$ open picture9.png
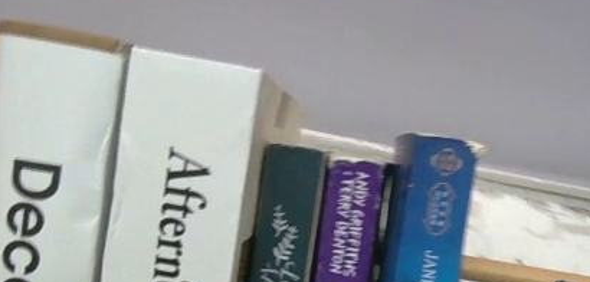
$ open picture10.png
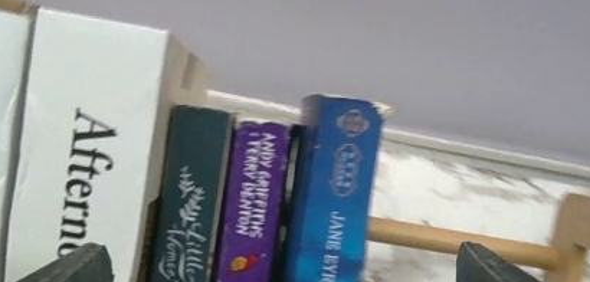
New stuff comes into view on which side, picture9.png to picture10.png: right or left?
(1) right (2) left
1
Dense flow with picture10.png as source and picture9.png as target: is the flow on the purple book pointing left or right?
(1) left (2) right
2
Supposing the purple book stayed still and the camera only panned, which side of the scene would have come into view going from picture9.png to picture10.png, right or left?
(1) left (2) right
2
